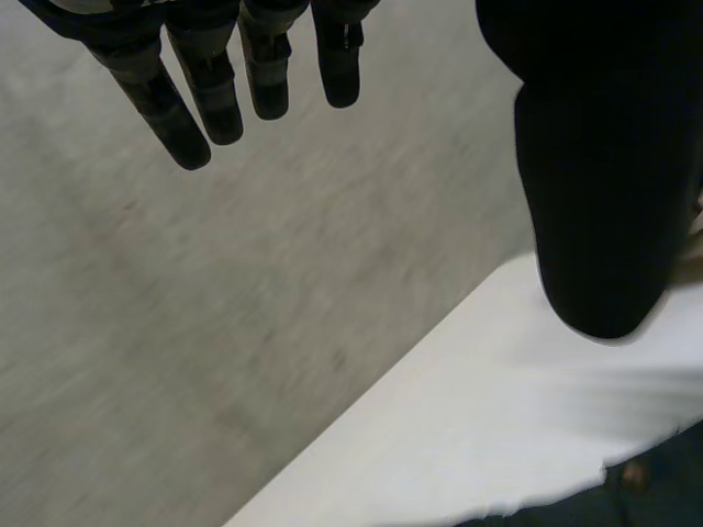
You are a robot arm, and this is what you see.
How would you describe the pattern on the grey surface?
Faint, mottled blotches
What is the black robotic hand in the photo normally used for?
It is normally used for grasping and handling objects.
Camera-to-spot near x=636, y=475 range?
approx. 27.3 cm
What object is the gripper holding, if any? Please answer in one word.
Nothing
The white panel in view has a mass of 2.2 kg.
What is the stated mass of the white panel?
2.2 kg
